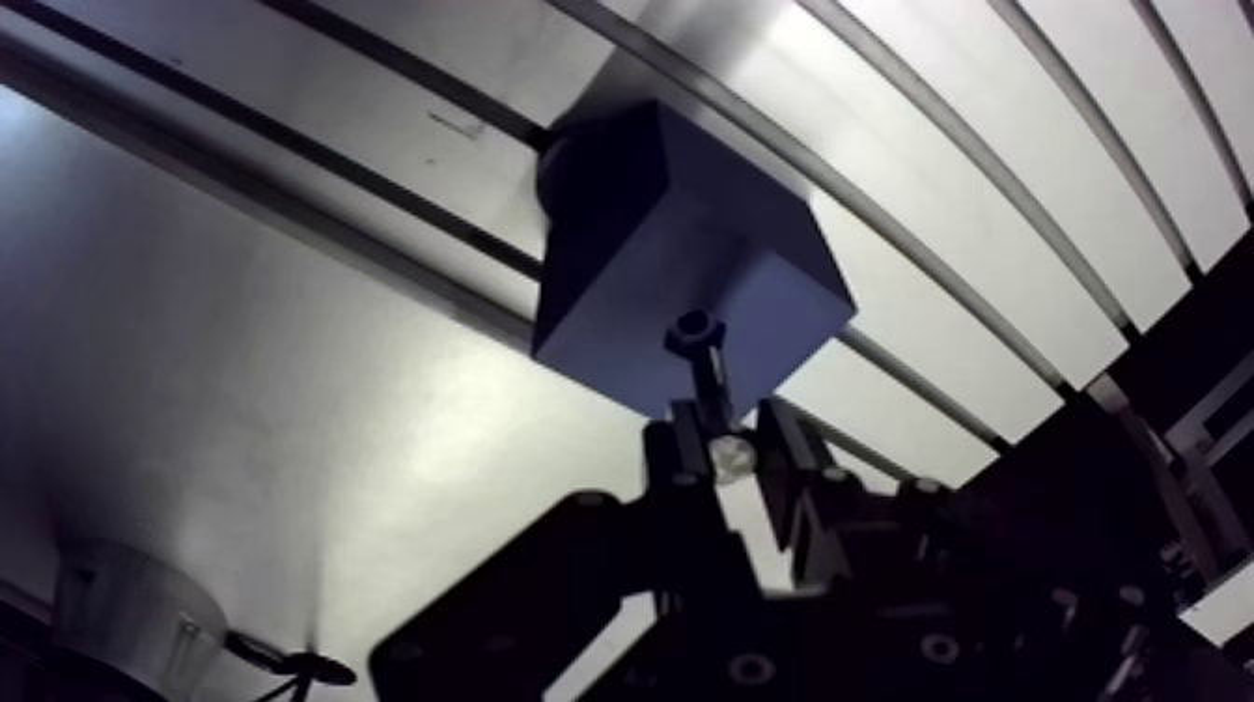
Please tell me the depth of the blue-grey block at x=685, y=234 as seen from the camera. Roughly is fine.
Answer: It's 20 centimeters away.
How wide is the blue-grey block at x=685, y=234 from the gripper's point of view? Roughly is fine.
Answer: About 11 centimeters.
